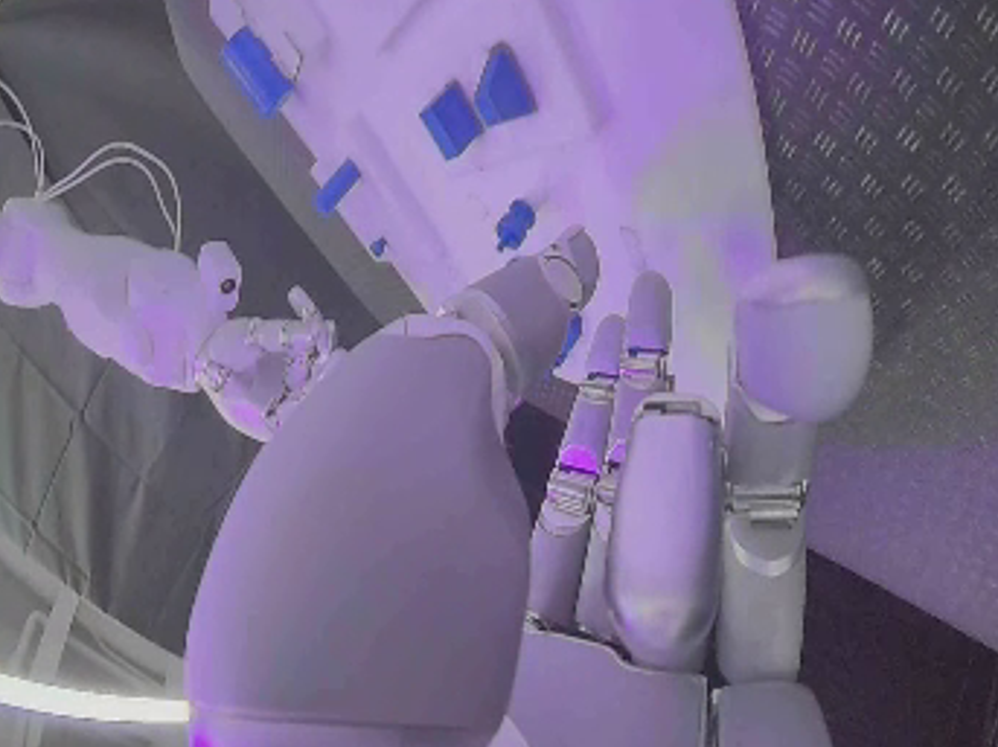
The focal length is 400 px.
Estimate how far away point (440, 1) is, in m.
0.12
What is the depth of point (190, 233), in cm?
84.7
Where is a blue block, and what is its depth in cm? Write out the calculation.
Location: (449, 120)
Endpoints: (438, 96), (464, 148)
Size in the image = sqrt((464 - 438)^2 + (148 - 96)^2) = 58 px
True size: about 2.1 cm
Distance = focal length * true size / size in the image = 400 * 2.1 / 58 = 14.5 cm
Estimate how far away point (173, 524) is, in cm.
96.1
